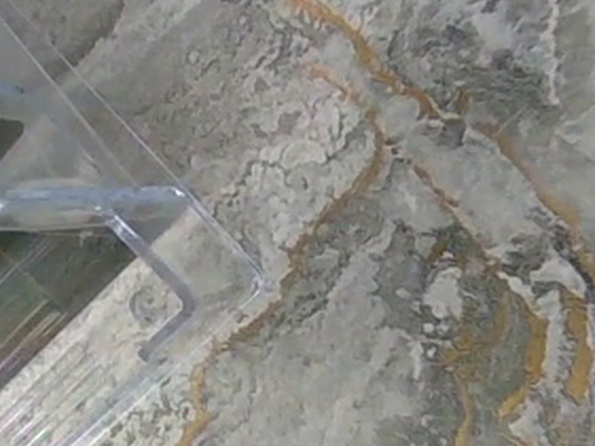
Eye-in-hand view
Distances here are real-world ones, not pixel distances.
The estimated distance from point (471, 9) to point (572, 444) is 7.3 cm.
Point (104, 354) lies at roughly 15.2 cm from the camera.
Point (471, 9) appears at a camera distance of 13.3 cm.
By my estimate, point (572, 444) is 14.2 cm from the camera.
